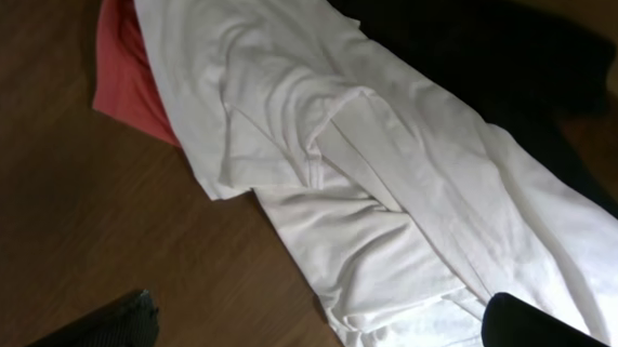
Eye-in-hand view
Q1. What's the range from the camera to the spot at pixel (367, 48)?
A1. 12.0 in or so.

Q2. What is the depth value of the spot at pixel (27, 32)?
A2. I'd say 12.1 in.

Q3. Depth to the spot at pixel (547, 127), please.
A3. Close to 12.1 in.

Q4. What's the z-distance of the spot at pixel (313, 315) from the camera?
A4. 11.6 in.

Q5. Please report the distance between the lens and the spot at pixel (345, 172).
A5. About 10.8 in from the camera.

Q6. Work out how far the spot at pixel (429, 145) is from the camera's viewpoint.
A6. Around 10.9 in.

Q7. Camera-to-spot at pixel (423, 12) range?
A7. Estimated at 12.2 in.

